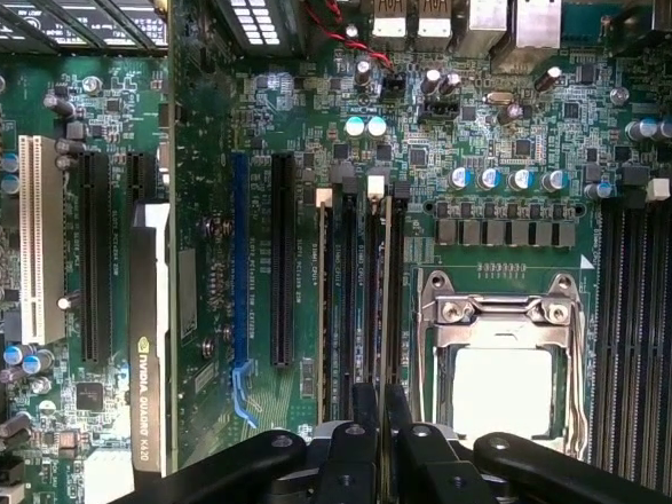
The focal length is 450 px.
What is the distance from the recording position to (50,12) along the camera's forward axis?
0.162 metres

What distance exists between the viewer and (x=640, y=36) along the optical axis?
0.176 meters

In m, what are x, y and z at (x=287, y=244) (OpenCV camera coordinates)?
(-0.021, -0.003, 0.196)

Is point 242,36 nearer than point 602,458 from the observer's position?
Yes

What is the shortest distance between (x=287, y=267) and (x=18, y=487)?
0.511ft

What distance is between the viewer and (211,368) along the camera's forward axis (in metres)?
0.159

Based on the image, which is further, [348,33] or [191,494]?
[348,33]

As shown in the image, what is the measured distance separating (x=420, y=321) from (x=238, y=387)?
82 mm

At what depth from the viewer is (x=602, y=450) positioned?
197mm

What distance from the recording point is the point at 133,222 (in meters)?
0.131

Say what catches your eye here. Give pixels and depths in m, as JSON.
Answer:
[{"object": "graphics card", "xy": [149, 333], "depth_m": 0.130}, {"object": "CPU socket", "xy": [501, 375], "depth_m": 0.192}]

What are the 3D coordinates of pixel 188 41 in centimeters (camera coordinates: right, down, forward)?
(-4.4, -6.2, 13.4)

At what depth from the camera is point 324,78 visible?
196 millimetres

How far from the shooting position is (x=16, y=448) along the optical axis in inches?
7.91

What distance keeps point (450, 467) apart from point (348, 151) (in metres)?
0.140

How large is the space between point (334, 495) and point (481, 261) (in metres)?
0.140

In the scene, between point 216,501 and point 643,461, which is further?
point 643,461

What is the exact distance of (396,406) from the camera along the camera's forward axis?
131mm
